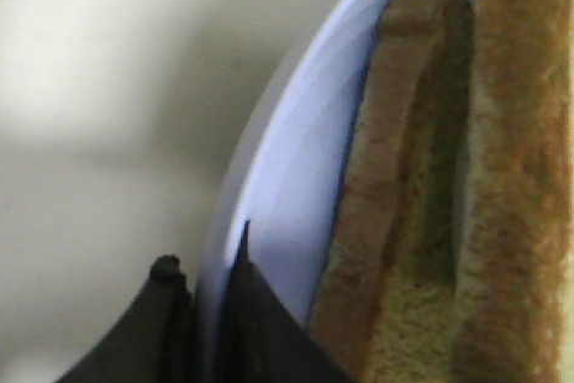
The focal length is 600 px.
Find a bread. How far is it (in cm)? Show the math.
Pixel: (382, 310)
Edge pixels: (340, 202), (451, 212)
Span in pixels = √((451 - 340)² + (212 - 202)²) = 111 px
Actual span ≈ 2.8 cm
Depth = focal length · actual span / span in pixels = 600 · 2.8 / 111 = 15.1 cm
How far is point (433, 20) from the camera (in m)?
0.15
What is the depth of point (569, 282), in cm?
11.2
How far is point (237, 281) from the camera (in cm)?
10.8
